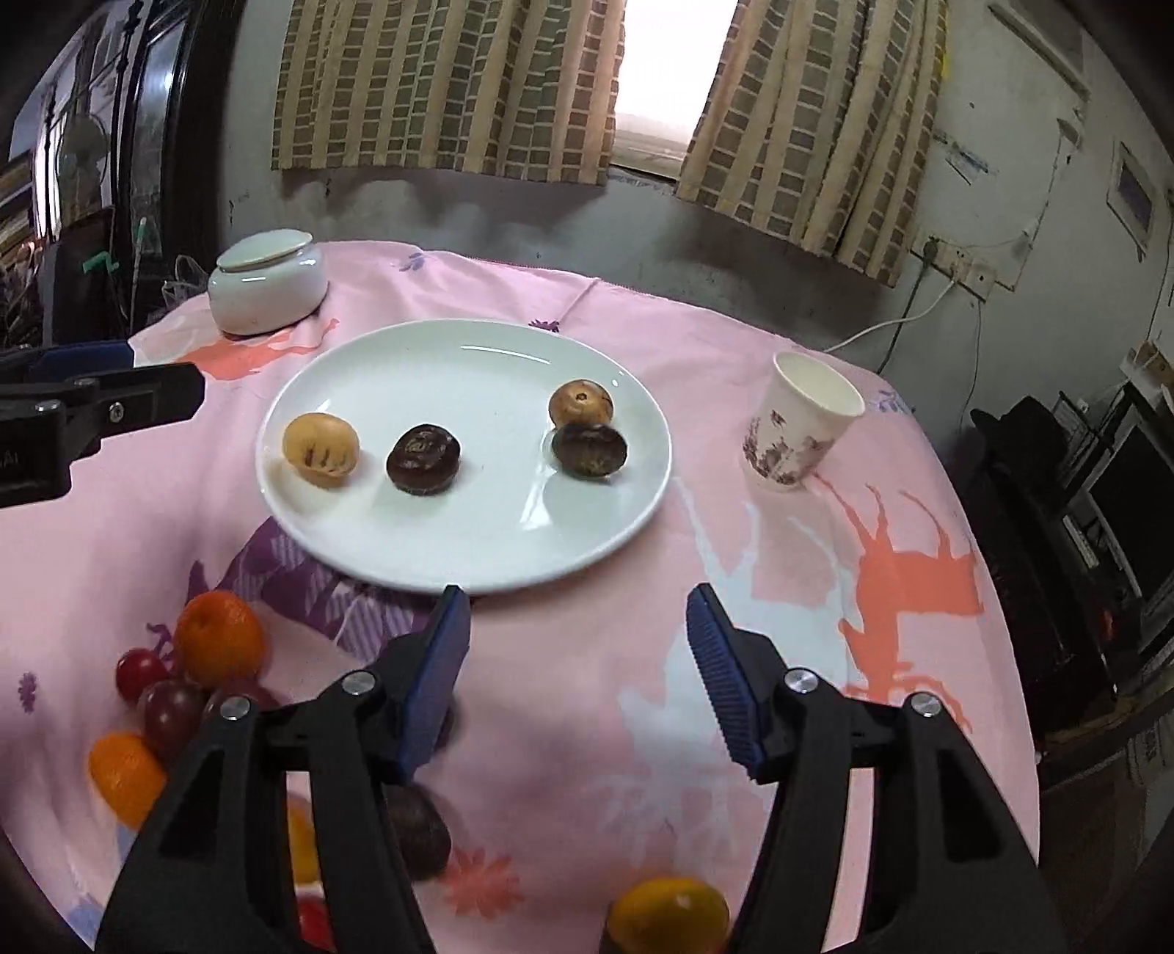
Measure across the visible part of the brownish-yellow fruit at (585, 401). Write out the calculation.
True span: about 4.1 cm
Opposite edges: (548, 404), (611, 400)
Span in the image = sqrt((611 - 548)^2 + (404 - 400)^2) = 63 px
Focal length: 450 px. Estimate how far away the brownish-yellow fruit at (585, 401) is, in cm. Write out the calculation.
Distance from the camera = focal length * true span / span in the image = 450 * 4.1 / 63 = 29.3 cm
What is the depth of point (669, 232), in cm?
85.0
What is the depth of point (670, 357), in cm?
40.5
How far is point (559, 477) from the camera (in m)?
0.28
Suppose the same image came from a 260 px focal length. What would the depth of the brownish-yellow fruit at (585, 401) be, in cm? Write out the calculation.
Distance from the camera = focal length * true span / span in the image = 260 * 4.1 / 63 = 16.9 cm
